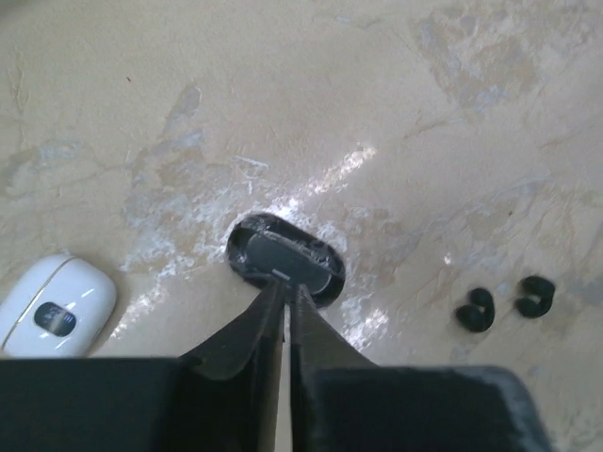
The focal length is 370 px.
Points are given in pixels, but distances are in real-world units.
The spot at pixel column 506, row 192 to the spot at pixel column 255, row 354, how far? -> 22.2 cm
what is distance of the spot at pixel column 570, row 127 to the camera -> 25.2 cm
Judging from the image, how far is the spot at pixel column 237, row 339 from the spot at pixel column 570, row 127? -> 27.6 cm
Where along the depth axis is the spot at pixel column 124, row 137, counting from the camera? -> 21.2 cm
